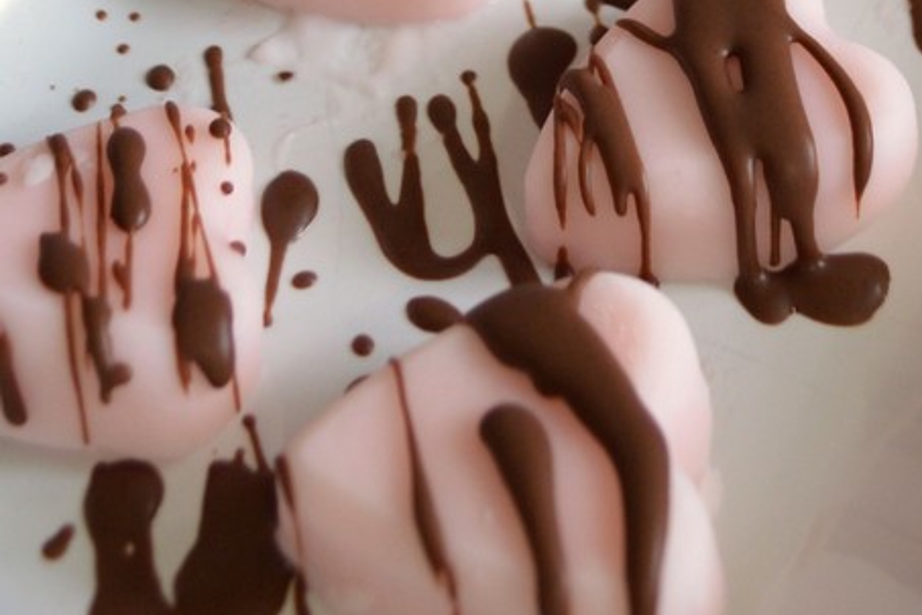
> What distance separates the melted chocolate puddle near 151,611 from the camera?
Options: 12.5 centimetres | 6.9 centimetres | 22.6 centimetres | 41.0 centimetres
22.6 centimetres
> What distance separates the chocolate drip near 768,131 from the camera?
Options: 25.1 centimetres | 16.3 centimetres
25.1 centimetres
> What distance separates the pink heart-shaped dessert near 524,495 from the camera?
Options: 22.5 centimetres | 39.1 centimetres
22.5 centimetres
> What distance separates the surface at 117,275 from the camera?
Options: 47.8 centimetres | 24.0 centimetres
24.0 centimetres
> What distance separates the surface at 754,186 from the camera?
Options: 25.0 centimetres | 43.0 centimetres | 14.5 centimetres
25.0 centimetres
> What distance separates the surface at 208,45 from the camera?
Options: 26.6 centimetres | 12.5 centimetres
26.6 centimetres
